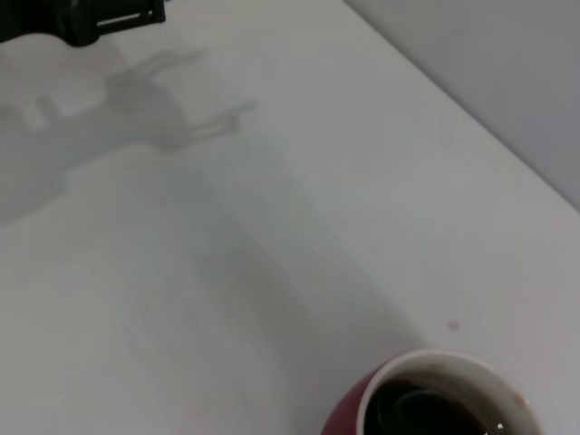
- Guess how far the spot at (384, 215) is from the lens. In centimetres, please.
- 38.2 centimeters.
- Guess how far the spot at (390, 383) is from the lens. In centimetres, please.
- 25.6 centimeters.
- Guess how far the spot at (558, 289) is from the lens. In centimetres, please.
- 36.5 centimeters.
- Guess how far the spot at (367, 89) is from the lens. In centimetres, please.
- 45.3 centimeters.
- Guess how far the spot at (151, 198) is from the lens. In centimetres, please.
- 36.3 centimeters.
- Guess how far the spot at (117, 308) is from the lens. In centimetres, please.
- 31.7 centimeters.
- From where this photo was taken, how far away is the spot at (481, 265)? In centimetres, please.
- 36.8 centimeters.
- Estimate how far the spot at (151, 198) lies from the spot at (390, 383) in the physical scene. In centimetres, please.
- 19.7 centimeters.
